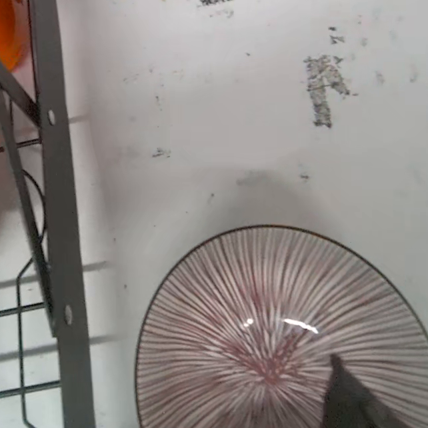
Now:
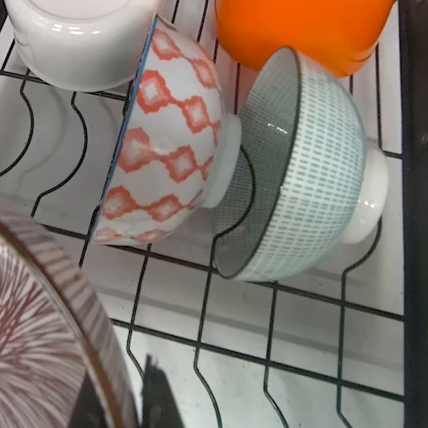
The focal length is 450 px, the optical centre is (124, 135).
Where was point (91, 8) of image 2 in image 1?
out of view
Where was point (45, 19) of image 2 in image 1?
out of view
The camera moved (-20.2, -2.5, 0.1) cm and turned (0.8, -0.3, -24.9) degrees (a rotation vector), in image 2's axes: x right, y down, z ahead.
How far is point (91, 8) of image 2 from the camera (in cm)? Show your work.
In image 1: out of view, so can't triangulate
Depth ~ 26.2 cm
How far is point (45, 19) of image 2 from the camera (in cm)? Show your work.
In image 1: out of view, so can't triangulate
Depth ~ 25.8 cm
